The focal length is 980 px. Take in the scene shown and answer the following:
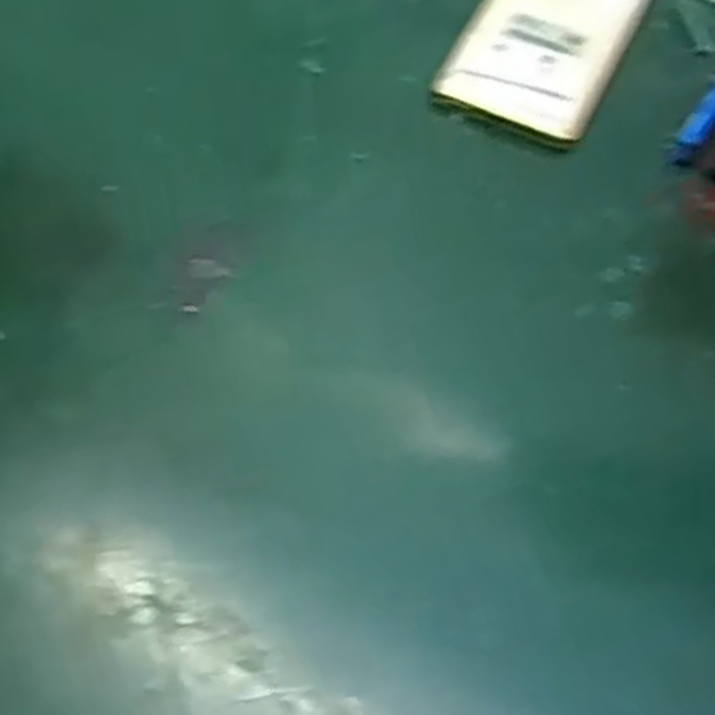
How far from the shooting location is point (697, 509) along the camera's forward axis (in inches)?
17.11

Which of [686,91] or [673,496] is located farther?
[686,91]

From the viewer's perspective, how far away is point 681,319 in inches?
17.86

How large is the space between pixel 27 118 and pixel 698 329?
34.3cm

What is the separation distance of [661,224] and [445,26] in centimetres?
15.7

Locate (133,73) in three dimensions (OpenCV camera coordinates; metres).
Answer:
(-0.120, -0.152, 0.520)

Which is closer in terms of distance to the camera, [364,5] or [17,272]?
[17,272]

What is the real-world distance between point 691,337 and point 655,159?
0.096m

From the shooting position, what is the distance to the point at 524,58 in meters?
0.513

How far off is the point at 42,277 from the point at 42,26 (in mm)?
179

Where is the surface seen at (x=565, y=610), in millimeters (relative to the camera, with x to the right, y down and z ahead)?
(95, 117, 459)

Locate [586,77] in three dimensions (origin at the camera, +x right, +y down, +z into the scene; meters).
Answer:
(0.113, -0.139, 0.508)

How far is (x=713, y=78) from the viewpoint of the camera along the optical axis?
52.7cm

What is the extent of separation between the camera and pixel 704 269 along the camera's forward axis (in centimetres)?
46.0

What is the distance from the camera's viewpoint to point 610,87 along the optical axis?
0.523 m

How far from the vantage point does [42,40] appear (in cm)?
52.6

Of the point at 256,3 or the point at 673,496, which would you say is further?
the point at 256,3

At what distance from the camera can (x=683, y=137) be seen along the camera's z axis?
1.632ft

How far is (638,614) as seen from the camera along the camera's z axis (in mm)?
442

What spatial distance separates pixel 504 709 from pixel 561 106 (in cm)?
29.1

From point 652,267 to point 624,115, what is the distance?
96 mm
